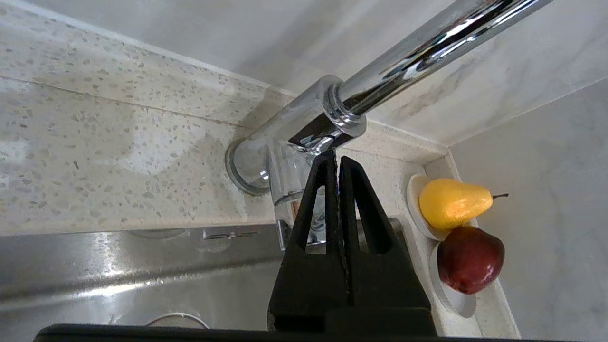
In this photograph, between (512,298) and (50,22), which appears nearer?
(50,22)

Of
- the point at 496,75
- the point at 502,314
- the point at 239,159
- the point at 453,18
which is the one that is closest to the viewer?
the point at 453,18

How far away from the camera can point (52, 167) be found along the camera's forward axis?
169 mm

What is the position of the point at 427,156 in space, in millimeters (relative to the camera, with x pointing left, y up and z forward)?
(-197, 31, 497)

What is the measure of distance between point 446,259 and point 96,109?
41.3 centimetres

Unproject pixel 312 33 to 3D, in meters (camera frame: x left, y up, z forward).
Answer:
(-0.005, 0.101, 0.220)

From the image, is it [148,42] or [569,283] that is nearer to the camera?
[148,42]

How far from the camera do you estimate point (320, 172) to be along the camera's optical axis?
12.7cm

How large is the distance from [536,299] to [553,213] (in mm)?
121

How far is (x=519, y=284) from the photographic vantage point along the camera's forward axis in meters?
0.434

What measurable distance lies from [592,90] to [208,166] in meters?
0.486

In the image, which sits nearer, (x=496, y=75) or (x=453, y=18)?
(x=453, y=18)

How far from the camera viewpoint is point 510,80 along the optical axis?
0.346 meters

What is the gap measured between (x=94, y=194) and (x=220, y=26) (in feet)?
0.423

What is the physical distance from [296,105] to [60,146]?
0.471 feet

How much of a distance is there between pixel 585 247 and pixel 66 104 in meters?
0.563

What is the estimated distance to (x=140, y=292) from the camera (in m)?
0.376

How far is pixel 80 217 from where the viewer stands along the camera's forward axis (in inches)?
6.74

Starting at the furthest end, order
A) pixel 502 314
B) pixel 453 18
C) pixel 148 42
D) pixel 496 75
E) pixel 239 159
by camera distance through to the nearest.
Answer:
pixel 502 314 > pixel 496 75 > pixel 239 159 > pixel 148 42 > pixel 453 18

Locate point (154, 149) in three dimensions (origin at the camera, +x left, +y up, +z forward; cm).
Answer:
(10.7, 1.8, 21.9)

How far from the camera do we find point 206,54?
216 mm

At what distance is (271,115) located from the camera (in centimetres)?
27.8

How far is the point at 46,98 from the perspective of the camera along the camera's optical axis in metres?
0.180
